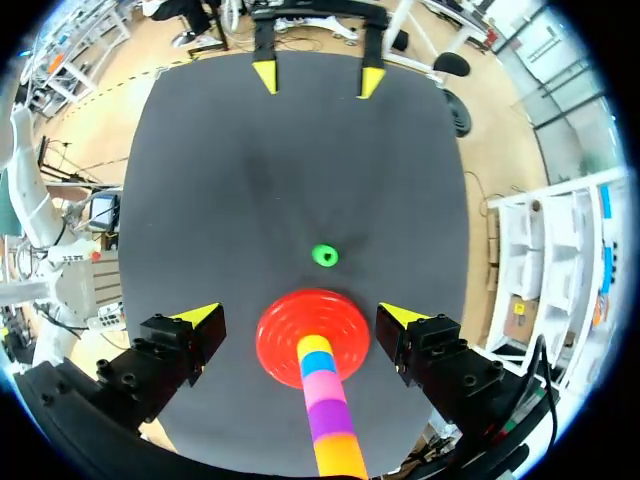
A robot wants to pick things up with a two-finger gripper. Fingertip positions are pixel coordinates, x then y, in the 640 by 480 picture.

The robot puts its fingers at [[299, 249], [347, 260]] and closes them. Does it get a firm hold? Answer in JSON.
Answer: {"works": true}

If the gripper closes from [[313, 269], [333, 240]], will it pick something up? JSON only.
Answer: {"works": true}

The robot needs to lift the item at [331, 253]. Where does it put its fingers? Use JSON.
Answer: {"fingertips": [[318, 270], [329, 238]]}

